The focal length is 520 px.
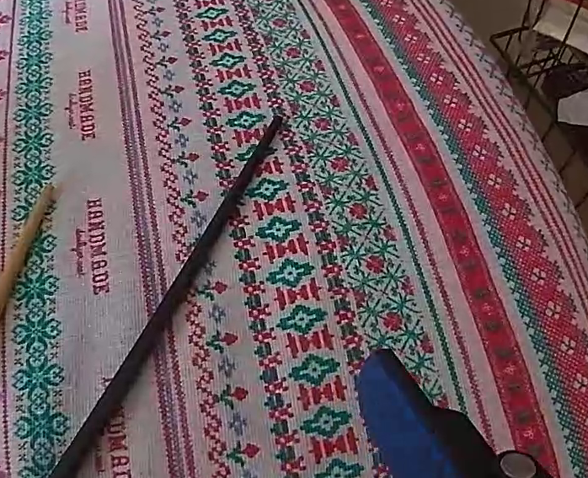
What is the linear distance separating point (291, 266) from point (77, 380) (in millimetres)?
84

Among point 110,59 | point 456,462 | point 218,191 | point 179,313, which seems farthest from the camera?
point 110,59

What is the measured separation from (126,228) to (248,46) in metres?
0.109

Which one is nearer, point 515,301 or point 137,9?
point 515,301

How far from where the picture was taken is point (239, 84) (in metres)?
0.224

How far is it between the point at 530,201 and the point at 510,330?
5.8 cm

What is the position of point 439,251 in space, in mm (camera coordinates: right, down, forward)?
(56, 5, 193)

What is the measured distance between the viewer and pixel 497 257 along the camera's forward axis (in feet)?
0.634

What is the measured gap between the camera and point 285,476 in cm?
15.2

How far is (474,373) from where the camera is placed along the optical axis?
17.2 cm

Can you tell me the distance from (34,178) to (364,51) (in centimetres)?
16.3

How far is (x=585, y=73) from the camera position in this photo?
0.349 meters

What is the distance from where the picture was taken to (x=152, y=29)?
0.235 metres

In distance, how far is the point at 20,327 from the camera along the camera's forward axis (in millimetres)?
164

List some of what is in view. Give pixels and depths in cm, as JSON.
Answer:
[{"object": "tablecloth", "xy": [387, 204], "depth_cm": 20.2}, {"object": "bamboo chopstick", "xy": [0, 288], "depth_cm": 16.6}, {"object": "black chopstick", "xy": [143, 339], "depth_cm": 16.5}]

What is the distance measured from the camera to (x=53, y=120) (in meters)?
0.206

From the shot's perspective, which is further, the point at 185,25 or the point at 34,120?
the point at 185,25

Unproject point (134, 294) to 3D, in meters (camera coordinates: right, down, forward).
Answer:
(-0.055, 0.020, 0.175)
